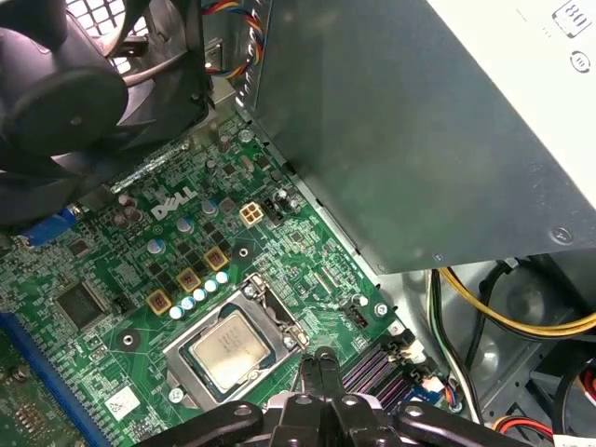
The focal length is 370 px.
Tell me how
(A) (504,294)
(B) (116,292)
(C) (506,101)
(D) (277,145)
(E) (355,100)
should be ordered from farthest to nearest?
1. (A) (504,294)
2. (D) (277,145)
3. (B) (116,292)
4. (E) (355,100)
5. (C) (506,101)

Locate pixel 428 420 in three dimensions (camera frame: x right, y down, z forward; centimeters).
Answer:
(3.4, 5.1, 9.6)

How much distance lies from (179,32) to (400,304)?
19.0 cm

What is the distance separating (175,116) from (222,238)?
3.04 inches

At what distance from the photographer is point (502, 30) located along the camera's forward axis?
9.3cm

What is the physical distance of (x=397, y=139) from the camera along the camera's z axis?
0.13 meters

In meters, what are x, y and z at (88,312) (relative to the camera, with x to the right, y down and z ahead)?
(-0.108, 0.043, 0.188)

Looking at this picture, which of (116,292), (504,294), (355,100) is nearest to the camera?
(355,100)

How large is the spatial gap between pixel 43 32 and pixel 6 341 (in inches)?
5.71

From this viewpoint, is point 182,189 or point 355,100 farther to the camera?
point 182,189

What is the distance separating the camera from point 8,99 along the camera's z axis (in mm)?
95

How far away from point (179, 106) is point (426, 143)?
0.324 ft

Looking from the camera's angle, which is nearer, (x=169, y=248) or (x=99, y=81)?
(x=99, y=81)

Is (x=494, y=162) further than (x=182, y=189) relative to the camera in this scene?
No

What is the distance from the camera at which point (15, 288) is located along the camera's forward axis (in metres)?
0.18

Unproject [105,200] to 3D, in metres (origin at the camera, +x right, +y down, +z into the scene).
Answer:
(-0.103, -0.015, 0.196)

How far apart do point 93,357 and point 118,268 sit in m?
0.05

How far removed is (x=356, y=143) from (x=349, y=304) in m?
0.10

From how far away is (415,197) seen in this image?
0.15m

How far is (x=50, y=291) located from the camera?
0.617 ft

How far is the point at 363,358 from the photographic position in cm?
21.0

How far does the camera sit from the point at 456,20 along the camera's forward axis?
0.09m

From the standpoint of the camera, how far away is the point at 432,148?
4.79 inches
